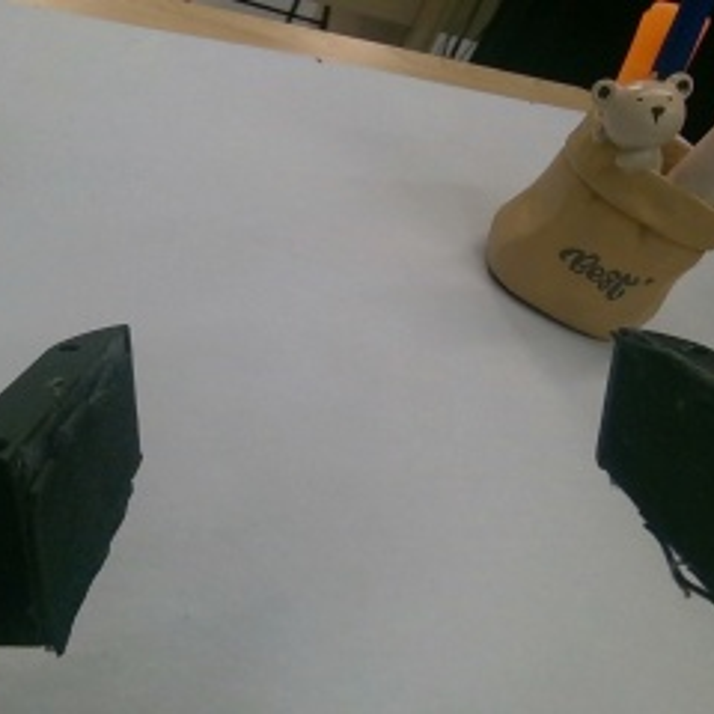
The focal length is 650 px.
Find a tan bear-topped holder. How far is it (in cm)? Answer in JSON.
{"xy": [599, 236], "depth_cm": 26.5}
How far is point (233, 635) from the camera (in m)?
0.15
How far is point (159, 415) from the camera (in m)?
0.19
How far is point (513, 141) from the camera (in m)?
0.44
